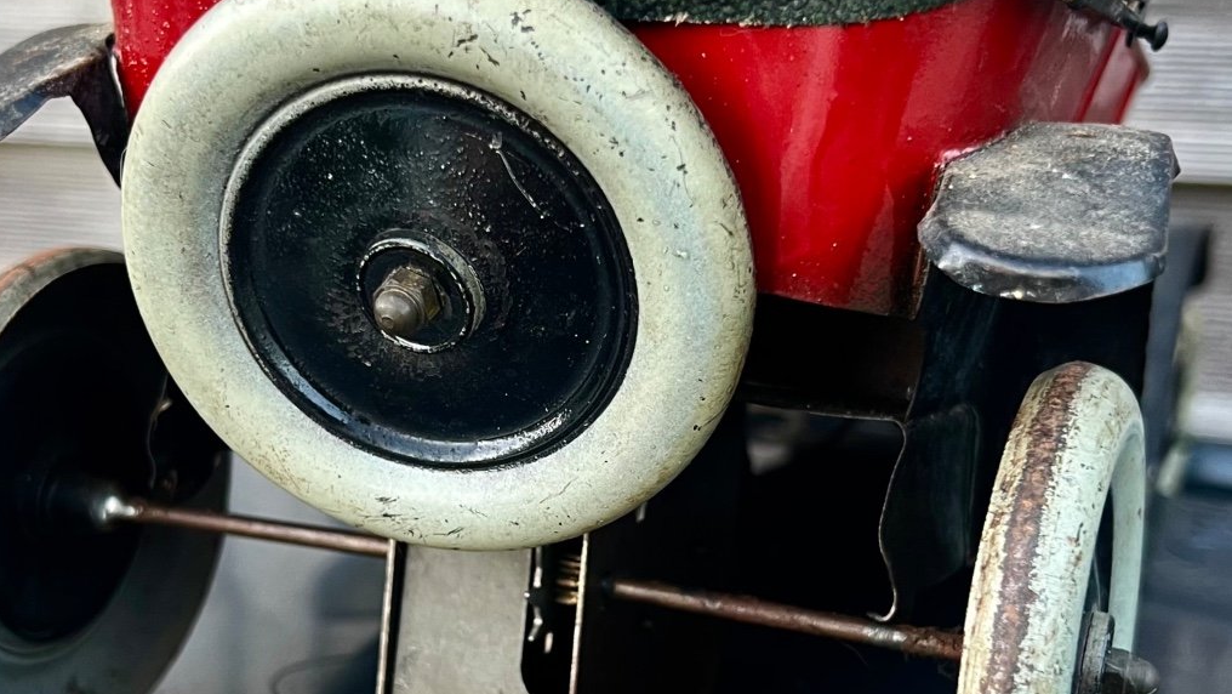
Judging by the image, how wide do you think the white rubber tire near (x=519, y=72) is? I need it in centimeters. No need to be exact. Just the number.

6

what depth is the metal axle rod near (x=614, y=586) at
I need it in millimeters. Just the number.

228

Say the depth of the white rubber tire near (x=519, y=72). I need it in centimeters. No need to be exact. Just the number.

19

